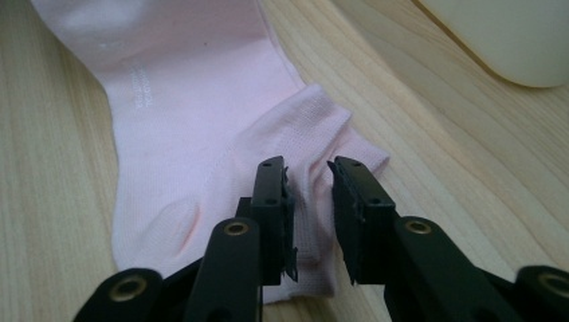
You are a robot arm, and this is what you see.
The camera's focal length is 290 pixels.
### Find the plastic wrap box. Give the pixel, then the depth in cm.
not visible

